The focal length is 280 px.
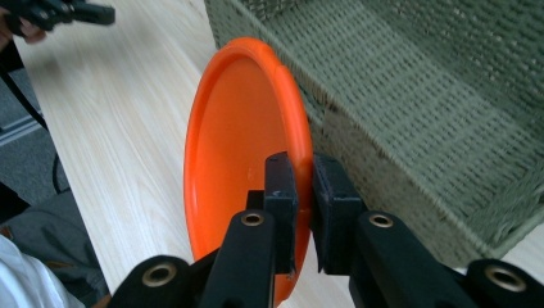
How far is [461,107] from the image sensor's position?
34.5 cm

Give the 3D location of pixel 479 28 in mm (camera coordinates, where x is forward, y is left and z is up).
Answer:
(335, -252, 152)

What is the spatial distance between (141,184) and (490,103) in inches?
17.17

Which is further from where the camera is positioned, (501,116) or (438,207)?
(501,116)

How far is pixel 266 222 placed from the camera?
69 millimetres

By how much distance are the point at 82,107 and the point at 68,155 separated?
74mm

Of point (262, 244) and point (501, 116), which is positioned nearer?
point (262, 244)

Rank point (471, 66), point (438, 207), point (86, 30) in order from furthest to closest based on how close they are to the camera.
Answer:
point (86, 30) > point (471, 66) > point (438, 207)

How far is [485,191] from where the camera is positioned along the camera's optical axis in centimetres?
29.7

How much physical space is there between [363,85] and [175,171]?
0.26m

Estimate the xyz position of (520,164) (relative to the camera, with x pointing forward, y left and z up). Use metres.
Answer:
(0.308, -0.276, -0.012)

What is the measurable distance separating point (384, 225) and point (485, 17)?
15.11 inches

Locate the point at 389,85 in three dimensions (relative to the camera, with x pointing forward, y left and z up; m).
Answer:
(0.364, -0.154, 0.090)

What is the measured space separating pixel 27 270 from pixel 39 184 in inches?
37.04

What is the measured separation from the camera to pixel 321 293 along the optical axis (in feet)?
0.87

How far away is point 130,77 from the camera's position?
0.40 metres

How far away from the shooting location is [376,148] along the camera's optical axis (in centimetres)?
20.3

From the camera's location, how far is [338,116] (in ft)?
0.73

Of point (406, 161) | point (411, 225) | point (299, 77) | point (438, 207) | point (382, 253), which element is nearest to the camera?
point (382, 253)

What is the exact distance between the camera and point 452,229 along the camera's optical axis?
17.9 cm

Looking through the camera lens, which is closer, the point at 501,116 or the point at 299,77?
the point at 299,77

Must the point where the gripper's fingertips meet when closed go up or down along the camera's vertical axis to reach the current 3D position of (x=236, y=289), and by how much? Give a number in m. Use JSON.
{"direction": "down", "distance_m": 0.018}

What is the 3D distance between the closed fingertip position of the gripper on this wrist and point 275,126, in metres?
0.06

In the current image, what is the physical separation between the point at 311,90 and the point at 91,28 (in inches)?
16.23

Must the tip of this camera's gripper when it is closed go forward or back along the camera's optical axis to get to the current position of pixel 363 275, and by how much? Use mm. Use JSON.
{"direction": "back", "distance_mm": 45}

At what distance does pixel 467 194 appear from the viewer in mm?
297

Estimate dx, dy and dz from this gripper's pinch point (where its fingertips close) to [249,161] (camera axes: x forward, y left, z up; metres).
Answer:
(0.078, 0.024, 0.002)
